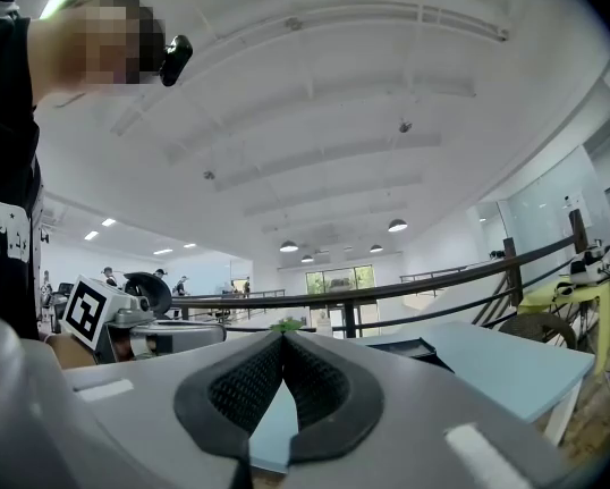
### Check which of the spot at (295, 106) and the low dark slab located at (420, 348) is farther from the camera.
spot at (295, 106)

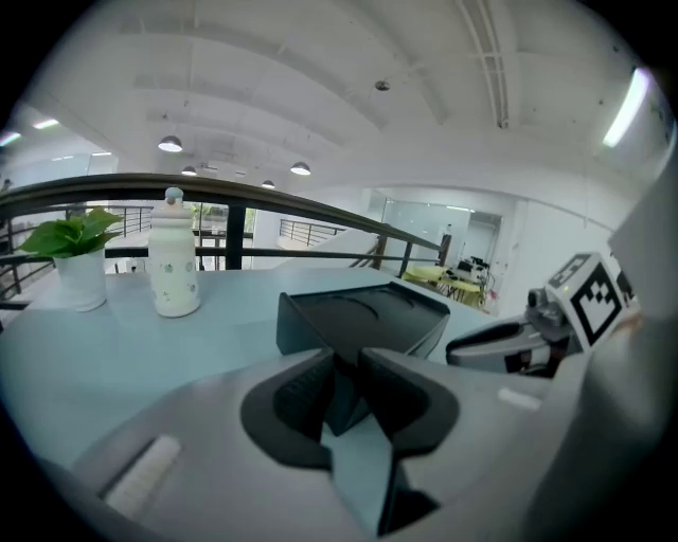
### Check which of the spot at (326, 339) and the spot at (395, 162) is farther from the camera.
spot at (395, 162)

